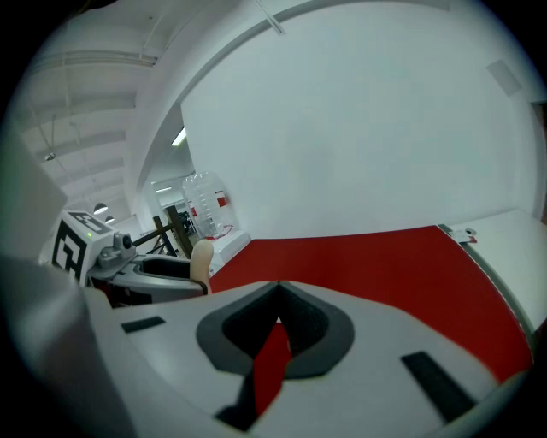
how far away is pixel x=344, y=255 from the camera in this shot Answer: Around 0.509 meters.
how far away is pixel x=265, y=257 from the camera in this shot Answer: Around 0.688 meters.
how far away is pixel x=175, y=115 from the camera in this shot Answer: Around 2.241 meters.
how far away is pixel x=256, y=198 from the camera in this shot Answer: Around 0.799 meters.
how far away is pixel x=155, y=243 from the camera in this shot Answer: Around 2.434 meters.
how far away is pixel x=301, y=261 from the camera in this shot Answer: Around 0.570 meters.
